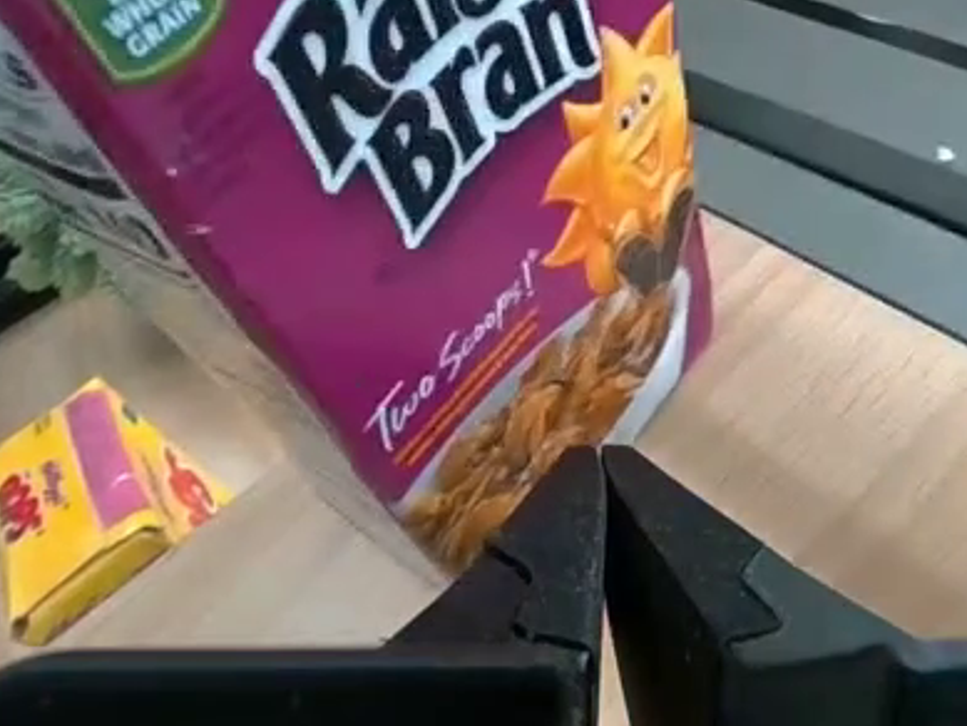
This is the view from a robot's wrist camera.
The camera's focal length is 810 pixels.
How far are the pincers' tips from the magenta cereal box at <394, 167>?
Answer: Distance is 2.0 in.
